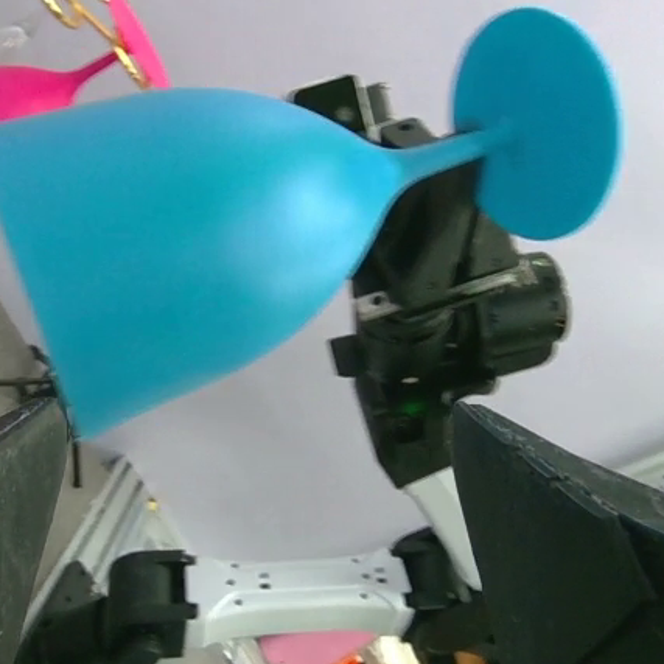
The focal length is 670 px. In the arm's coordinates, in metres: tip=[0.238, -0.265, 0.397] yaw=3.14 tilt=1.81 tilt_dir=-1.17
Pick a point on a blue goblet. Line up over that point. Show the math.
Blue goblet: pixel (192, 199)
Spot straight below the gripper: left of the image
Gap right in the image ≈ -0.044 m (as if seen from straight overhead; perspective puts the point's pixel right of the landing spot)
Gap up in the image ≈ 0.012 m
Image right, in the arm's axes = (cos(yaw), sin(yaw)) = (cos(3.14), sin(3.14)) = (-1.000, 0.002)
Image up, in the arm's axes = (-sin(yaw), cos(yaw)) = (-0.002, -1.000)
Move = gap right * image right + gap up * image up = -0.044 * (-1.000, 0.002) + 0.012 * (-0.002, -1.000) = (0.044, -0.012) m
Goal = tip + move = (0.238, -0.265) + (0.044, -0.012) = (0.282, -0.277) m
Length of the move = sqrt(0.044^2 + (-0.012)^2) = 0.046 m
Lined up to begin with (within 0.02 m)? 0.046 >= 0.02, so no
